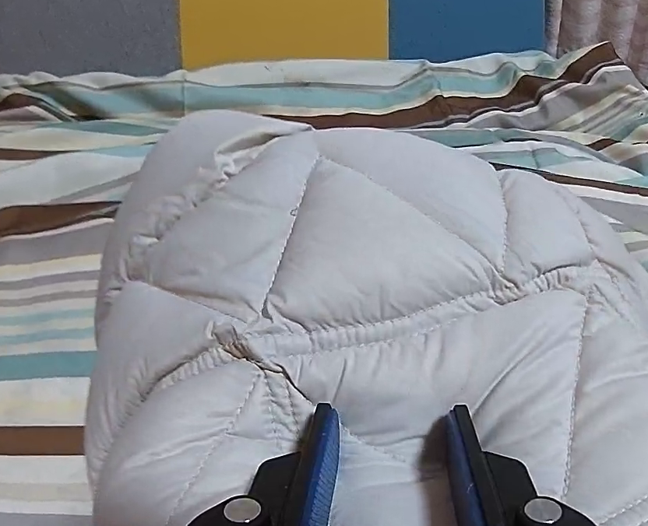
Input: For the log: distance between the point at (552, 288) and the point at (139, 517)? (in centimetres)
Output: 12.8 cm
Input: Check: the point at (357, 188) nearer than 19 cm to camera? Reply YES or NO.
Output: YES
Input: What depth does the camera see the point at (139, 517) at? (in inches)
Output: 3.4 in
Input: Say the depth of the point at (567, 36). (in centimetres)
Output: 96.9 cm
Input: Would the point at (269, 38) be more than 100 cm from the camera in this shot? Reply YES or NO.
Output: NO
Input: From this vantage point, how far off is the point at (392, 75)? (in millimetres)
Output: 835 mm
